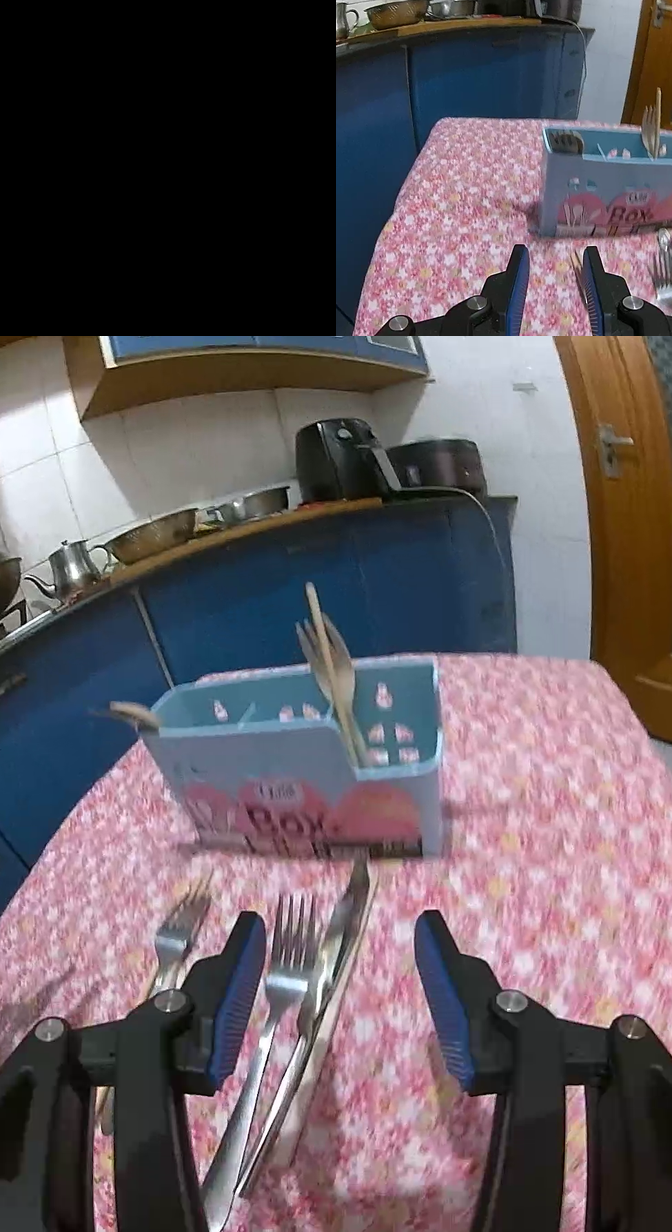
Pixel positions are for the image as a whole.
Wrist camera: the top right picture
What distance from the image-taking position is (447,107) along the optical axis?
2.218ft

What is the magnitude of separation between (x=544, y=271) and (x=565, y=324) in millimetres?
61

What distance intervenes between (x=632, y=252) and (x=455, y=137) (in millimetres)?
365

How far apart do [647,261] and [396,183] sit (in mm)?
546

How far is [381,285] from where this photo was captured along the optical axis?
232mm

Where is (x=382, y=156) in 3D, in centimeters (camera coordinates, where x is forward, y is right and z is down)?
(54.0, -26.9, -3.0)

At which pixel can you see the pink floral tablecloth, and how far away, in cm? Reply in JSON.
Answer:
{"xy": [465, 201], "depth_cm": 33.9}

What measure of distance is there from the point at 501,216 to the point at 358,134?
0.350 metres

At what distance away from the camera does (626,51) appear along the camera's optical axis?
1320 mm

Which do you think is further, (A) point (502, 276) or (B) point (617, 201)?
(B) point (617, 201)

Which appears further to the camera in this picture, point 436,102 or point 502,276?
point 436,102

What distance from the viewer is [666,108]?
1.296 metres

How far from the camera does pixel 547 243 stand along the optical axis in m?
0.279

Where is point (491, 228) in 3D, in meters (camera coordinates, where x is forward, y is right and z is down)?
(0.301, -0.016, 0.069)

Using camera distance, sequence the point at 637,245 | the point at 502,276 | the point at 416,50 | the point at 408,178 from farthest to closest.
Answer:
the point at 416,50
the point at 408,178
the point at 637,245
the point at 502,276

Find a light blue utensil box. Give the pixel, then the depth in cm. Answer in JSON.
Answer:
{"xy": [614, 188], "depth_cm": 24.7}

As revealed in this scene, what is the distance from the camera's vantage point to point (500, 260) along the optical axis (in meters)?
0.263

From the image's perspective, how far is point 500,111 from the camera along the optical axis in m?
0.894

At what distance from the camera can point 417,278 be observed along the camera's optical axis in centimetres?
24.3
